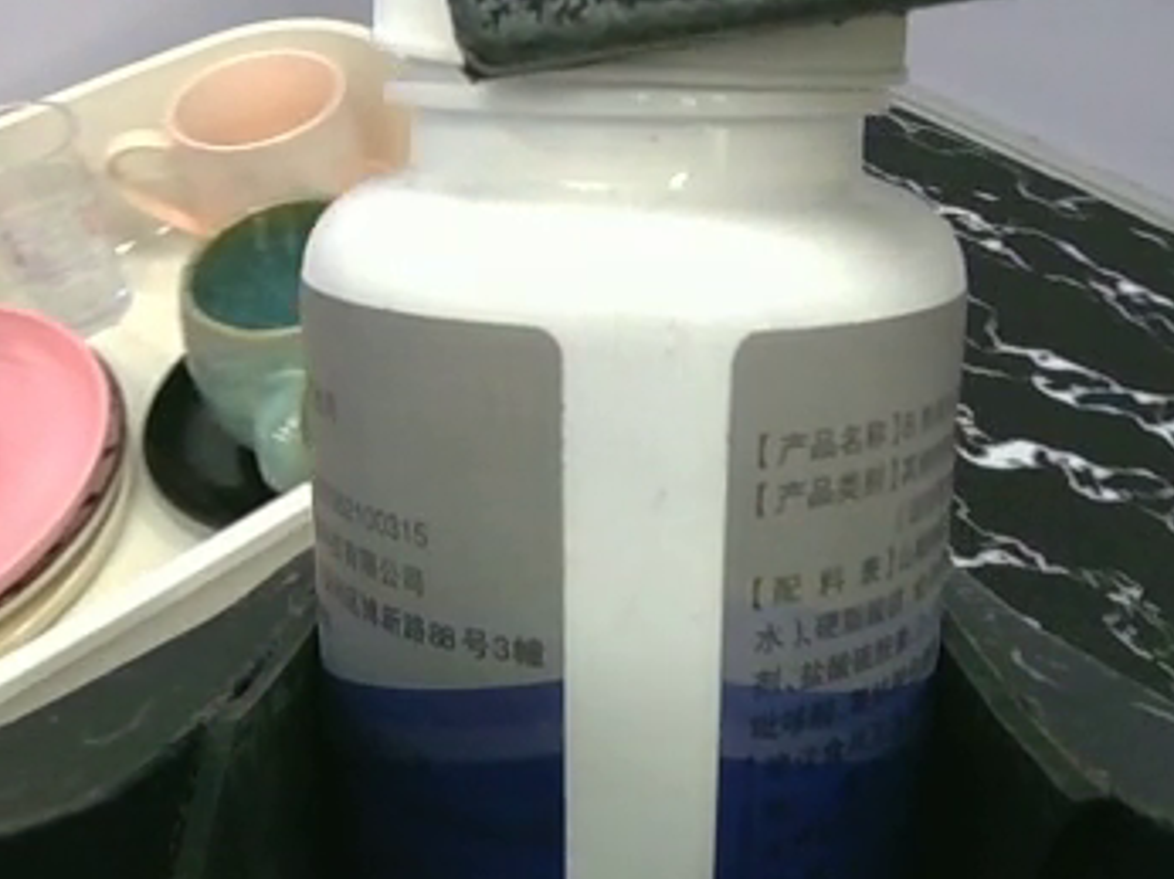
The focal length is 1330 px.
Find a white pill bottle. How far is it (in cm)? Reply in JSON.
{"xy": [629, 337], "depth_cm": 8.1}
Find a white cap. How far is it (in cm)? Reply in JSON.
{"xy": [412, 15], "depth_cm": 8.6}
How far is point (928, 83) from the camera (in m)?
0.802
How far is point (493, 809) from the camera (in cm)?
9.2
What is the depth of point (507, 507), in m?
0.085
